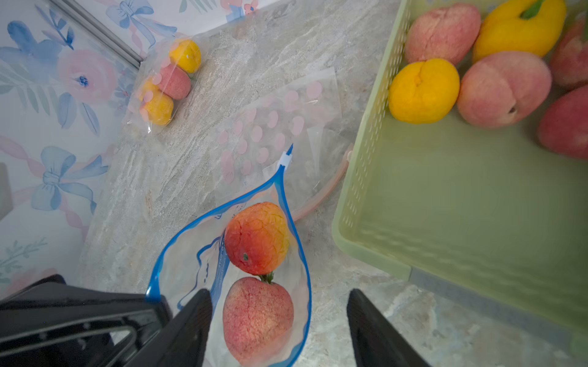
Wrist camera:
wrist-cam TCP alignment to the peach @ 507,82 = 8.3 in right, 3.2 in up
the basket @ 462,208 lateral side vs the fingertips = Right
axial distance tip to the peach @ 507,82 = 6.0 in
the basket @ 462,208 forward separation from the fingertips along the gripper's axis = 5.0 in
